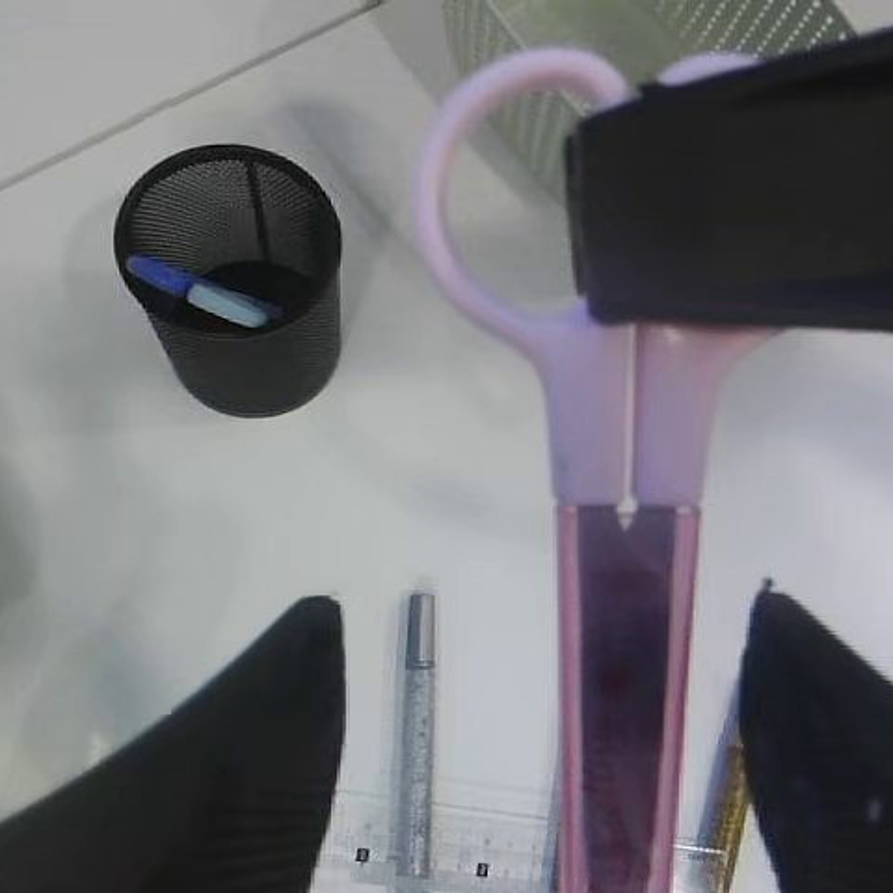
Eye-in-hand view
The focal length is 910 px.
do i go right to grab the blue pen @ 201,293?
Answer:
No.
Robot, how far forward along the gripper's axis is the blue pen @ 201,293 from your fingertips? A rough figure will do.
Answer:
23 cm in the pointing direction.
